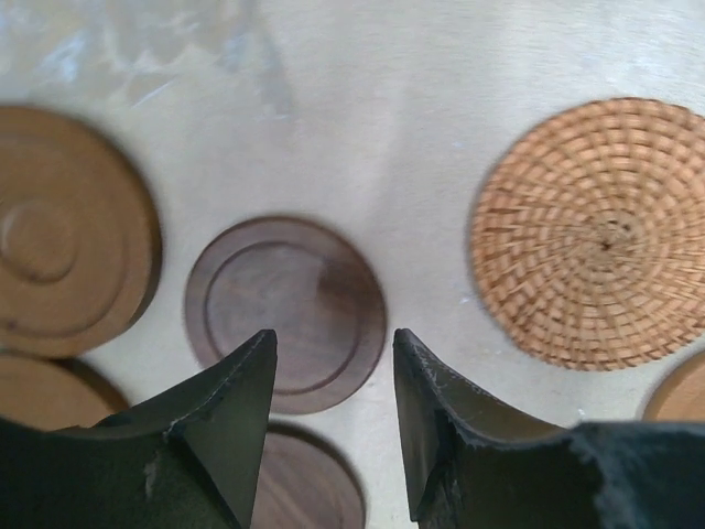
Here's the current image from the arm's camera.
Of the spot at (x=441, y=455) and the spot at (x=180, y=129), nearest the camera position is the spot at (x=441, y=455).
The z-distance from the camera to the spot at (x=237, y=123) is 17.4 cm.
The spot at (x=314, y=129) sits 17.2 cm from the camera.
